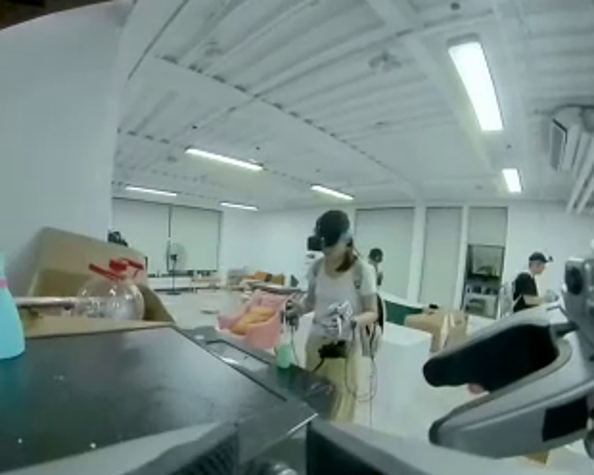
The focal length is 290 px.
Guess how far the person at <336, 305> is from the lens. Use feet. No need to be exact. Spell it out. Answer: Five feet.
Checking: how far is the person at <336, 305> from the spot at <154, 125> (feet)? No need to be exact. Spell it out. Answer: Eleven feet.
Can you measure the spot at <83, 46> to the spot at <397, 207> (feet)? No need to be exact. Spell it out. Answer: Eighteen feet.
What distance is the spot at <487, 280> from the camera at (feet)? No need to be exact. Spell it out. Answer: Seventeen feet.
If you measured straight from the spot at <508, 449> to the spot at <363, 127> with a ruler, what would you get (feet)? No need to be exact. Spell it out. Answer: Twelve feet.
